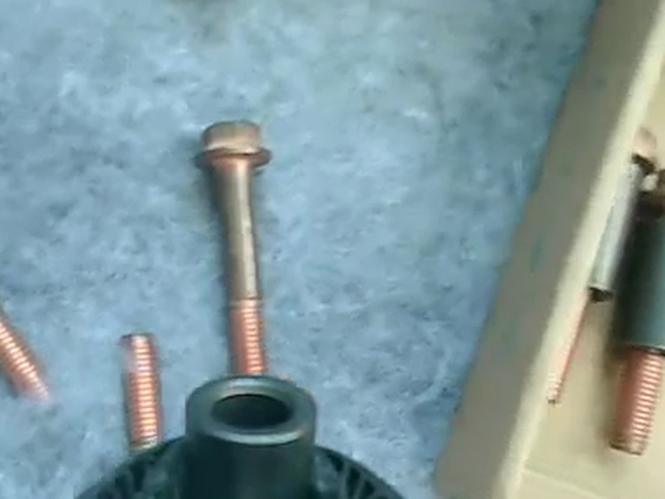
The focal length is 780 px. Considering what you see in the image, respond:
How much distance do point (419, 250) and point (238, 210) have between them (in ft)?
0.168

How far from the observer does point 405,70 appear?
22.8 centimetres

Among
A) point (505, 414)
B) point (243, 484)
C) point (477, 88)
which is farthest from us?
point (477, 88)

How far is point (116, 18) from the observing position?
0.724 feet

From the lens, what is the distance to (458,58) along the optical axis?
9.07 inches

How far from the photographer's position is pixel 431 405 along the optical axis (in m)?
0.209

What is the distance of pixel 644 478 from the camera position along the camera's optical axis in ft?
0.693

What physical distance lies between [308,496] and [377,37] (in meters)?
0.151

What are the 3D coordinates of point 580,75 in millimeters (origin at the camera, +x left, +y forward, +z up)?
(-68, 226, 47)

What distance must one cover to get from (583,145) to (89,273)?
0.420 ft

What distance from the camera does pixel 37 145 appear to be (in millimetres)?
211

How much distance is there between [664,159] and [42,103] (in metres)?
0.172

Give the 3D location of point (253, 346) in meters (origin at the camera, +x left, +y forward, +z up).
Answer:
(0.020, 0.202, -0.025)

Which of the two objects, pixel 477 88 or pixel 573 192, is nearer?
pixel 573 192

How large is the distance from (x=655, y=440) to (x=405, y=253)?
0.083m

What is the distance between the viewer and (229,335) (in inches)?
8.09

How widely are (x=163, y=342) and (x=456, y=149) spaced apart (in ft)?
0.318

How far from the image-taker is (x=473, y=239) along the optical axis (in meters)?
0.220

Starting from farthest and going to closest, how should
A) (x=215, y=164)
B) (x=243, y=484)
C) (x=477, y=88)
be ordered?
(x=477, y=88), (x=215, y=164), (x=243, y=484)

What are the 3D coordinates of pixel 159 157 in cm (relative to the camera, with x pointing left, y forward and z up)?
(4.7, 21.4, 2.5)

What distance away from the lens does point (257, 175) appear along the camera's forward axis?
21.7cm

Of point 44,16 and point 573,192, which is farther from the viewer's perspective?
point 44,16

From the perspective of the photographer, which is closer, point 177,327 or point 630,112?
point 630,112
